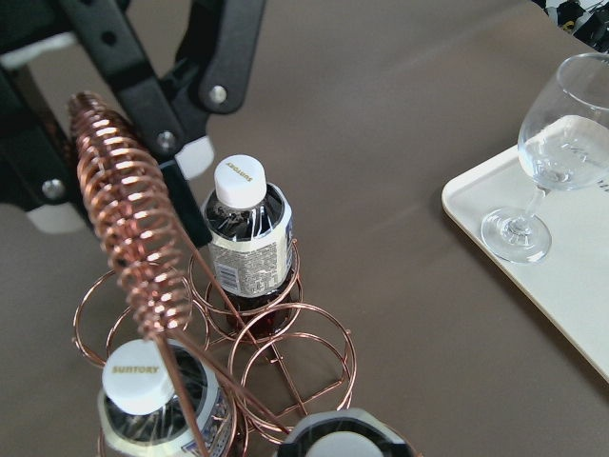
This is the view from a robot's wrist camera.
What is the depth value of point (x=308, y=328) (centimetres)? About 42.6 cm
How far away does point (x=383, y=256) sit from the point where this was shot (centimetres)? About 46.3 cm
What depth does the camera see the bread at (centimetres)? This photo doesn't show any bread.
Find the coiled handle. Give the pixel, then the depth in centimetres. (x=125, y=219), 10.9 cm
